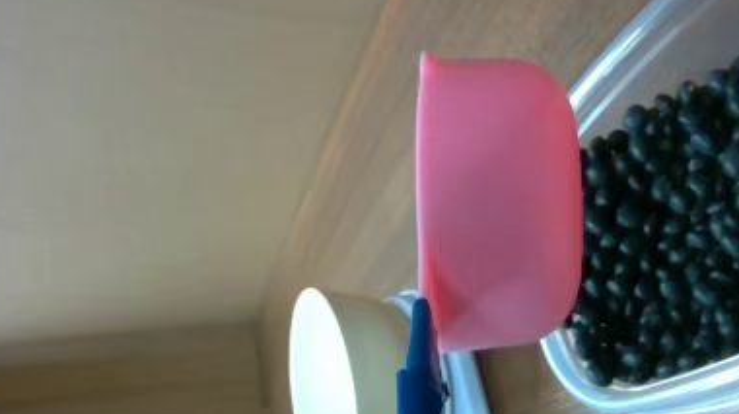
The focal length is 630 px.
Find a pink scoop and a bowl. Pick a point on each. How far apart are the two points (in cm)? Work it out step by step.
Pink scoop: at (500, 195), depth ≈ 12.7 cm
Bowl: at (349, 329), depth ≈ 41.2 cm
Difference across the image ≈ 8.2 cm
Depth difference = 41.2 − 12.7 = 28.5 cm
Total distance = √(difference across the image² + depth difference²) = √(8.2² + 28.5²) = 29.7 cm
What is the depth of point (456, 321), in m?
0.13
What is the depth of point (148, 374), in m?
1.16
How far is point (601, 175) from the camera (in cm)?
23.6
